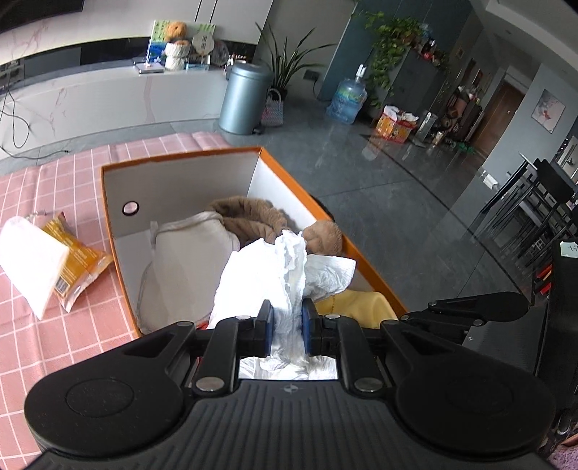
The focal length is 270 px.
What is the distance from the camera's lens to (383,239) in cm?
119.3

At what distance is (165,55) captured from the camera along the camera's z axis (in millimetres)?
1132

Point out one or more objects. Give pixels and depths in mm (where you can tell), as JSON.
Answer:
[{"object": "orange-rimmed white box", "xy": [181, 159], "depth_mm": 277}, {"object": "crumpled white tissue", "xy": [275, 275], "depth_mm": 137}, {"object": "yellow cloth", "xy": [358, 304]}, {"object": "orange wrapper", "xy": [81, 260], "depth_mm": 228}, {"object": "pink checked tablecloth", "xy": [43, 325]}, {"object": "silver bin", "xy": [244, 98], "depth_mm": 1283}]

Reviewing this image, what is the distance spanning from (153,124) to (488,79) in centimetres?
549.8

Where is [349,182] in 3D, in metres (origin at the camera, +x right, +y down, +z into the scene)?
(0.321, -0.335, 1.451)

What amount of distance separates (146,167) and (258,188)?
160 mm

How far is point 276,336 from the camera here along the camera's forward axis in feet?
0.400

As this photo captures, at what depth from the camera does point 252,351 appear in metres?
0.091

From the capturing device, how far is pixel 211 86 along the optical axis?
4.292 feet

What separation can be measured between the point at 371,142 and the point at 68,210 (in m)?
2.210

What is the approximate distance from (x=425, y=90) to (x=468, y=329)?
318.7 cm

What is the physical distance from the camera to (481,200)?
2.301 m

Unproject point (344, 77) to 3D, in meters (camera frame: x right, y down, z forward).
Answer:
(0.484, -1.507, 2.094)

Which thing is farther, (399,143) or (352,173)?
(399,143)

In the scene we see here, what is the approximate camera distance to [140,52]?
1.072m

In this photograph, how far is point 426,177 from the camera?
2.017m

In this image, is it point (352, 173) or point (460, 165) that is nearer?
point (352, 173)

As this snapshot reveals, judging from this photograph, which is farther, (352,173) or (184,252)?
(352,173)
